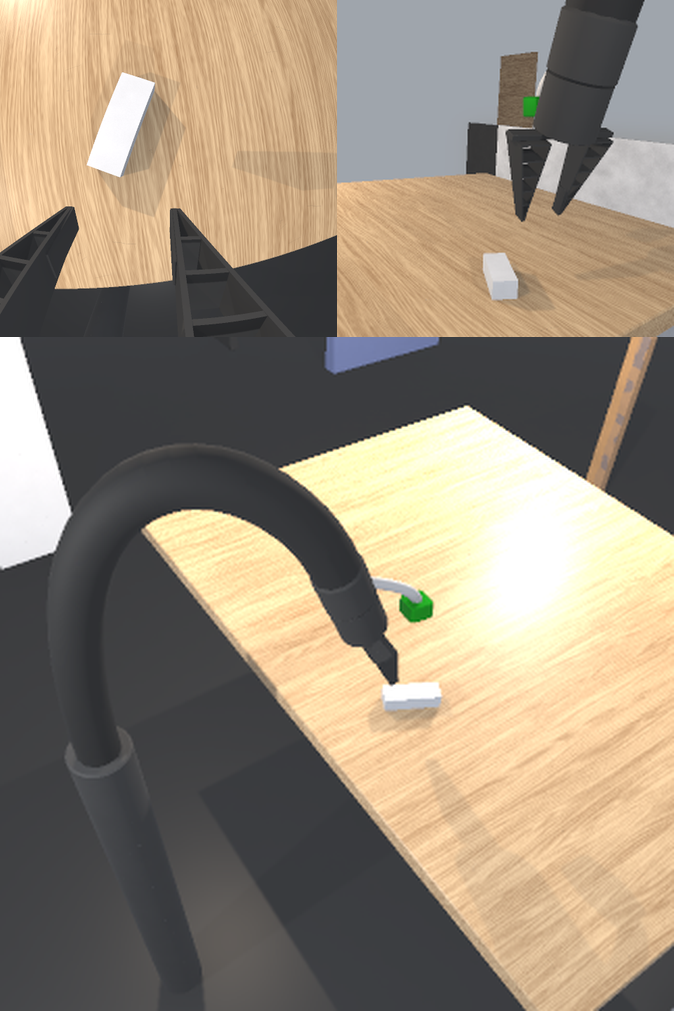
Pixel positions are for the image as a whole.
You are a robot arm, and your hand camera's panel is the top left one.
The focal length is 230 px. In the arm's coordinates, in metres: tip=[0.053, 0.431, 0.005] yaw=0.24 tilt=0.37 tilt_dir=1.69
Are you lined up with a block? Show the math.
Block: at (121, 124)
Spot straight below the gripper: (135, 191)
Offset right in the picture ≈ -0.010 m
Offset up in the picture ≈ 0.057 m
Picture right, in the arm's axes = (cos(yaw), sin(yaw)) = (cos(0.24), sin(0.24)) = (0.971, 0.238)
Picture up, in the arm's axes = (-sin(yaw), cos(yaw)) = (-0.238, 0.971)
Move = offset right × picture right + offset up × picture up = -0.010 × (0.971, 0.238) + 0.057 × (-0.238, 0.971) = (-0.023, 0.053) m
Target = tip + move = (0.053, 0.431) + (-0.023, 0.053) = (0.030, 0.484) m
Distance to move = √((-0.023)² + 0.053²) = 0.058 m
Lined up (within 0.02 m)? 0.058 ≥ 0.02, so no
